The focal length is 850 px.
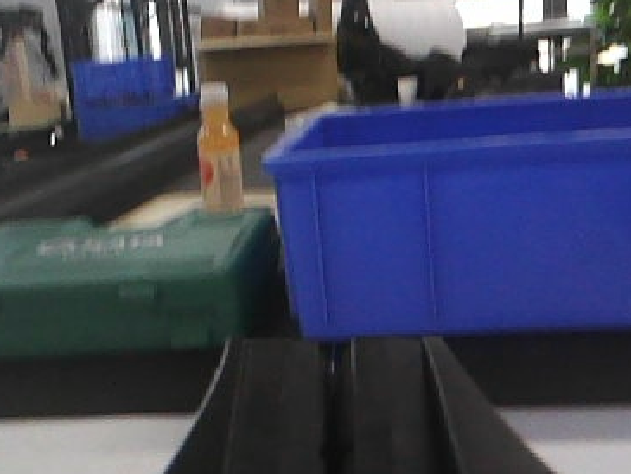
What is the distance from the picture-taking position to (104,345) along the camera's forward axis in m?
0.818

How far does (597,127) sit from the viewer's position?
3.350 ft

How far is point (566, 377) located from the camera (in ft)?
2.410

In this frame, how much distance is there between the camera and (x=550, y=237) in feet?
2.433

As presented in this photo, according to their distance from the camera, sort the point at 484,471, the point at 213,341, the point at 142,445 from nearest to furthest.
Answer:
1. the point at 484,471
2. the point at 142,445
3. the point at 213,341

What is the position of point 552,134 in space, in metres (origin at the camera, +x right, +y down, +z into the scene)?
(0.286, -0.125, 1.024)

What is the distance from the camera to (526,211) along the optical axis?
2.421 ft

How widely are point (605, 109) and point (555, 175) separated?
0.338m

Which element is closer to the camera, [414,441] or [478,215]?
[414,441]

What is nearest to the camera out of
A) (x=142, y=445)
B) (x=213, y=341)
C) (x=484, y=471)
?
(x=484, y=471)

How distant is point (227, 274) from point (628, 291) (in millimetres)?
357

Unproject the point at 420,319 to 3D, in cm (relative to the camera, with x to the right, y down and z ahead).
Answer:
(9.5, 7.4, 77.9)

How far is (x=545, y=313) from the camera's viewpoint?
2.499ft

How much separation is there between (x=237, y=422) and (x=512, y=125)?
3.214 feet

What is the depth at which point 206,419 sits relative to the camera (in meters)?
0.102

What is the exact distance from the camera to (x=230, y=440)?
96 mm

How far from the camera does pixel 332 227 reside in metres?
0.766

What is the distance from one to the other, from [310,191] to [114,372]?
25.2cm

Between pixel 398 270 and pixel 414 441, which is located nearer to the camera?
pixel 414 441

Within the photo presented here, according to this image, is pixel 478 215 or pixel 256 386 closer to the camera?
pixel 256 386

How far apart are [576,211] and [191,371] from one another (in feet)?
1.230

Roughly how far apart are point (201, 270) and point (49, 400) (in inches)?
7.11

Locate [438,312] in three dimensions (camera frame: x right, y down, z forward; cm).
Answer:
(11.0, 6.8, 77.4)
